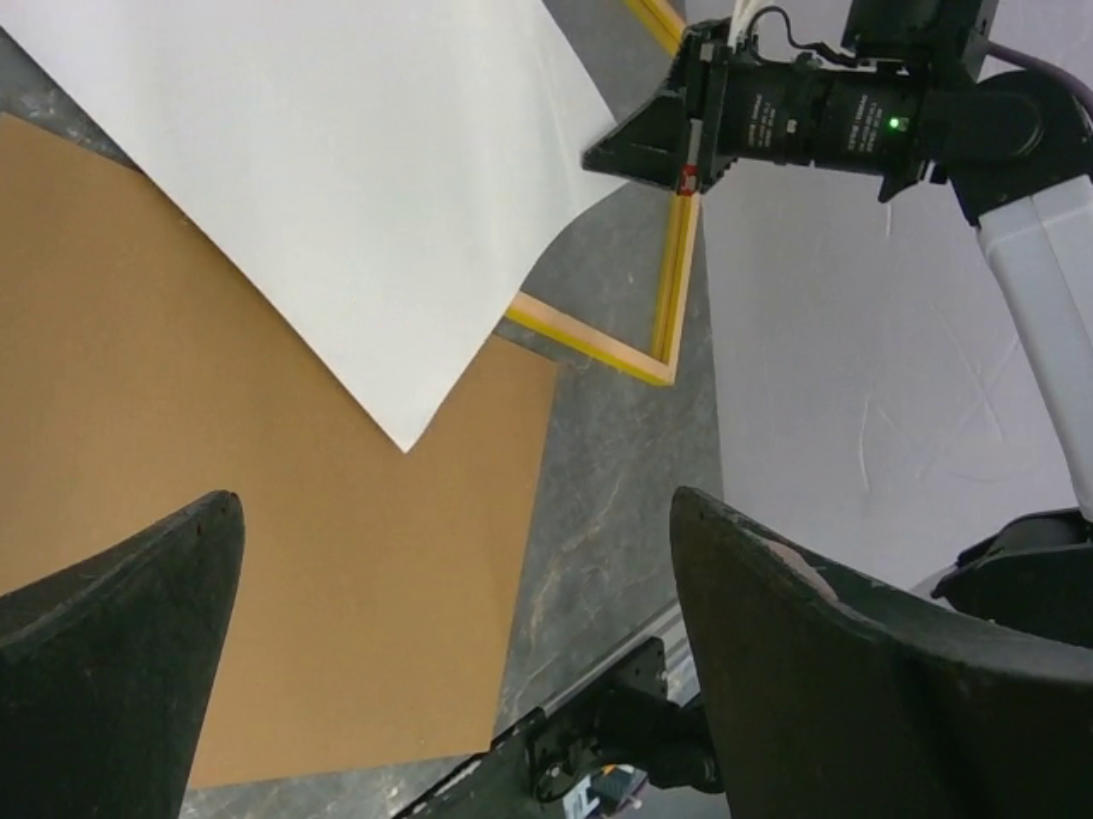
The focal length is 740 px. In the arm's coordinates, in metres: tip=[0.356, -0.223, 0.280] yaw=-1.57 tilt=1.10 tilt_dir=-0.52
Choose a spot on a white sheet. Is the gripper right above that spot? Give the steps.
White sheet: at (362, 132)
Where the gripper would land: (59, 455)
Error right in the picture ≈ 0.172 m
Error up in the picture ≈ 0.191 m
Picture right, in the arm's axes = (cos(yaw), sin(yaw)) = (cos(-1.57), sin(-1.57)) = (0.001, -1.000)
Picture up, in the arm's axes = (-sin(yaw), cos(yaw)) = (1.000, 0.001)
Move = error right * picture right + error up * picture up = 0.172 * (0.001, -1.000) + 0.191 * (1.000, 0.001) = (0.191, -0.172) m
Target = tip + move = (0.356, -0.223) + (0.191, -0.172) = (0.547, -0.395) m
Distance to move = sqrt(0.191^2 + (-0.172)^2) = 0.257 m
Lined up (within 0.02 m)? 0.257 >= 0.02, so no
